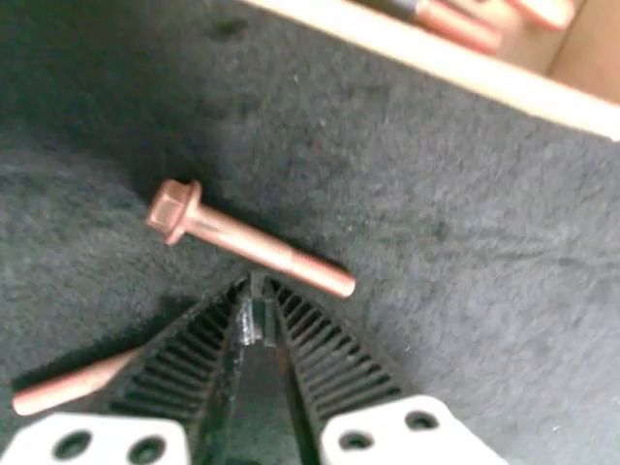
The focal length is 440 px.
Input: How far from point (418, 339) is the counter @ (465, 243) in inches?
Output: My estimate is 1.6 inches.
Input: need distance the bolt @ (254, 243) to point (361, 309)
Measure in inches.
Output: ~1.9 inches
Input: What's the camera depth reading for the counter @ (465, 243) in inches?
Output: It's about 6.0 inches away.
